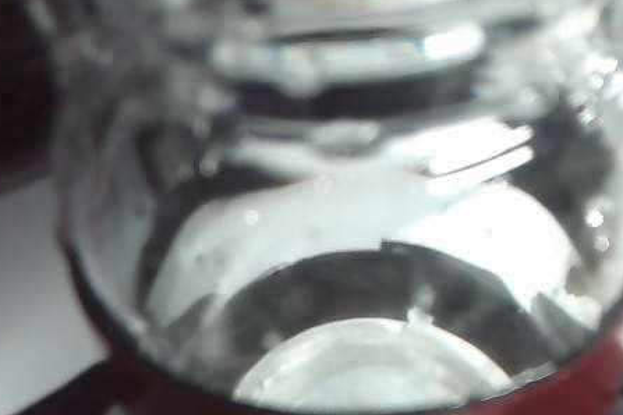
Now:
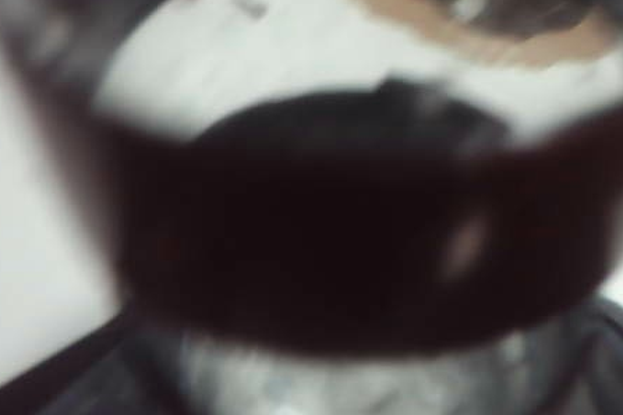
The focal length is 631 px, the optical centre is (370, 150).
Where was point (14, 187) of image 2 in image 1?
out of view
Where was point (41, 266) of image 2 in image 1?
out of view
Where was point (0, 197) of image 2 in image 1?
out of view
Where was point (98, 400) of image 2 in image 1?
on the gripper
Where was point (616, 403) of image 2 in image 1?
on the gripper
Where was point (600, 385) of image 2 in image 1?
on the gripper
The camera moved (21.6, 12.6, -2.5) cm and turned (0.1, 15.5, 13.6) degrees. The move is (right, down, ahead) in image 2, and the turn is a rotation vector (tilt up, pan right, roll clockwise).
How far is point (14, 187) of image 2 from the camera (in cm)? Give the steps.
In image 1: out of view, so can't triangulate
Estimated depth ~ 15.8 cm
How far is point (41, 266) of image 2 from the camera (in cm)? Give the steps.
In image 1: out of view, so can't triangulate
Estimated depth ~ 14.3 cm
